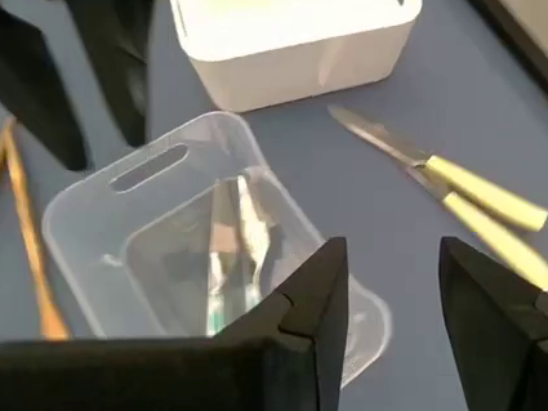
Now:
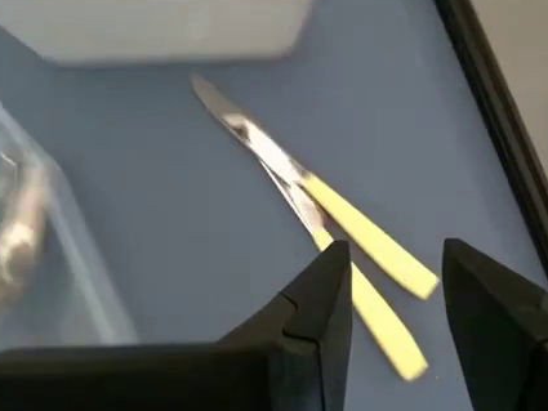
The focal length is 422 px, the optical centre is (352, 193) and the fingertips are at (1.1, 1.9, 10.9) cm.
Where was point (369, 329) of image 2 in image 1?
[503, 258]
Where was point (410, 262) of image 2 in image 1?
[523, 206]
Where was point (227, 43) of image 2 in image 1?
[350, 75]
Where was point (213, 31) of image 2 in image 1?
[337, 68]
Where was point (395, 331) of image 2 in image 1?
[523, 256]
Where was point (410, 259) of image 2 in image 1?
[521, 202]
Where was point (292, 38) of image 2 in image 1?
[392, 63]
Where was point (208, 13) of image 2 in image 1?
[334, 54]
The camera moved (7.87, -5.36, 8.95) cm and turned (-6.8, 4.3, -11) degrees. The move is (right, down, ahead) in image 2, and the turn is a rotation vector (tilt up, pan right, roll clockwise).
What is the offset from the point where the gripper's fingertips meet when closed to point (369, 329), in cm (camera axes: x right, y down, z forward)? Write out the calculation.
In image 1: (503, 258)
Lens distortion: small
Without the rotation = (503, 258) rotated by (6.8, -4.3, 11) degrees = (457, 230)
Disparity in y = 230 - 329 = -99 px
Pixels from centre = 230 - 193 = 37 px
Depth = (focal length * move down - pixels from centre * move ahead) / disparity = (422 * (-5.36) - 37 * 8.95) / (-99) = (-2261.92 - 331.15) / (-99) = -2593.07 / (-99) = 26.2 cm
Right of the camera = (x - centre x) * depth / focal length = (369 - 352) * 26.2 / 422 = 1.1 cm
Down from the camera = (y - centre y) * depth / focal length = (329 - 193) * 26.2 / 422 = 8.4 cm
Offset = (right, down, depth) - fingertips = (1.1, 8.4, 26.2) - (1.1, 1.9, 10.9) = (0.0, 6.5, 15.3) cm
Between the fingers? no
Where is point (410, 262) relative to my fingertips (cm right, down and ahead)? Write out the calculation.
In image 1: (523, 206)
Lens distortion: small
Without the rotation = (523, 206) rotated by (6.8, -4.3, 11) degrees = (486, 185)
Disparity in y = 185 - 262 = -77 px
Pixels from centre = 185 - 193 = -8 px
Depth = (focal length * move down - pixels from centre * move ahead) / disparity = (422 * (-5.36) - (-8) * 8.95) / (-77) = (-2261.92 - (-71.6)) / (-77) = -2190.32 / (-77) = 28.4 cm
Right of the camera = (x - centre x) * depth / focal length = (410 - 352) * 28.4 / 422 = 3.9 cm
Down from the camera = (y - centre y) * depth / focal length = (262 - 193) * 28.4 / 422 = 4.6 cm
Offset = (right, down, depth) - fingertips = (3.9, 4.6, 28.4) - (1.1, 1.9, 10.9) = (2.8, 2.7, 17.5) cm
Between the fingers? no
